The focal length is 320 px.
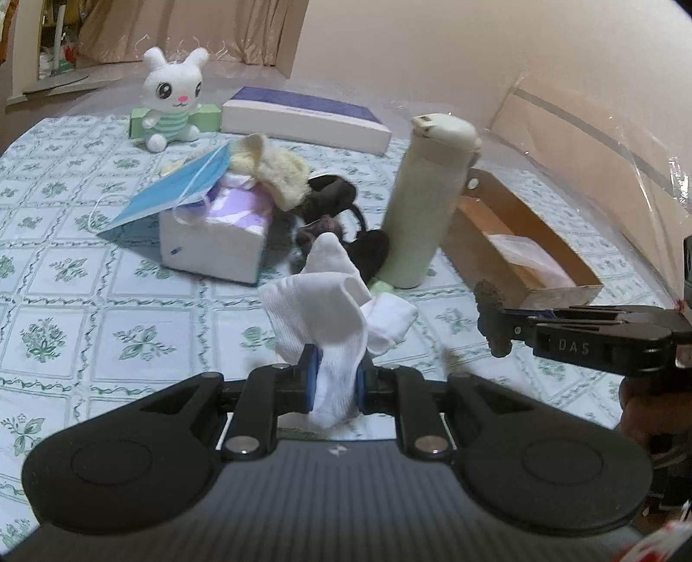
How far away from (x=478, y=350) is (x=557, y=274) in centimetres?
16.9

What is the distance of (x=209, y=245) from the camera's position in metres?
0.263

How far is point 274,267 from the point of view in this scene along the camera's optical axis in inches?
12.73

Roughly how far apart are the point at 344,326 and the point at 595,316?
0.194 m

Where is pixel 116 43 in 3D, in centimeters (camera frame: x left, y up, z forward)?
(138.2, 144.9, 127.1)

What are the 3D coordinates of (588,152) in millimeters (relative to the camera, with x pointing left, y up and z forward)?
(-1183, 573, 1106)

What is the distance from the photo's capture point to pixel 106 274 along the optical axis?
25.1cm

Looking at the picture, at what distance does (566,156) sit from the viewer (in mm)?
1225

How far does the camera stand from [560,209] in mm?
856

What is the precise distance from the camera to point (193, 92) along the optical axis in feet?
1.484

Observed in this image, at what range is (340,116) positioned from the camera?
0.636 m

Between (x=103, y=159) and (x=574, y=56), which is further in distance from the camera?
(x=574, y=56)

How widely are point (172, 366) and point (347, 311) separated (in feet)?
0.503

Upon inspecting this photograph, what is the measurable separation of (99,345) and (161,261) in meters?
0.109

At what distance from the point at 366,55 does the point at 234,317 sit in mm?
1439

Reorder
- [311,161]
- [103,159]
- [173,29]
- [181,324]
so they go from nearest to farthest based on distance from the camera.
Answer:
[181,324]
[103,159]
[311,161]
[173,29]

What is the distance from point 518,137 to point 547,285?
1.584 metres

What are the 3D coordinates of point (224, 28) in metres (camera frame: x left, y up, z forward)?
(0.699, 1.518, 1.486)

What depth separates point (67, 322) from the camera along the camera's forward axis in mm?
200

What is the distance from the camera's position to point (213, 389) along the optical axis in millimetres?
85

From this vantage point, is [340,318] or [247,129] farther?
[247,129]

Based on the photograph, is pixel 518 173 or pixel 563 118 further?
pixel 563 118

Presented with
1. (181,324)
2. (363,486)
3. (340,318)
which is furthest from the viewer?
(181,324)
